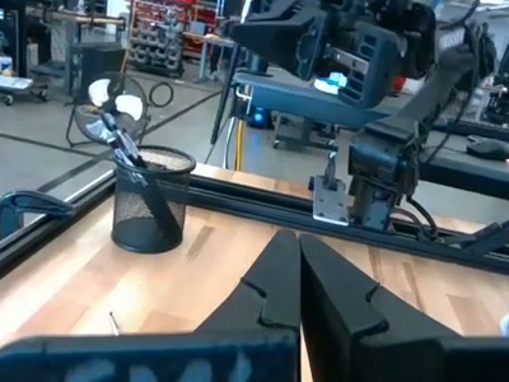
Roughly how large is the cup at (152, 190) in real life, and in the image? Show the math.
True size ≈ 12.0 cm
Edges: (150, 252), (155, 146)
Size in the image = √((155 − 150)² + (252 − 146)²) = 106 px
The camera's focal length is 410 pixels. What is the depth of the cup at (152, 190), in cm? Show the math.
Depth = focal length × true size / size in the image = 410 × 12.0 / 106 = 46.4 cm
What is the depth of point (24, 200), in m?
0.448
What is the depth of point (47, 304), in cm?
35.2
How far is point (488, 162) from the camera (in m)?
0.882
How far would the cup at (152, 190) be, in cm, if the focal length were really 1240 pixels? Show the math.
Depth = focal length × true size / size in the image = 1240 × 12.0 / 106 = 140.4 cm
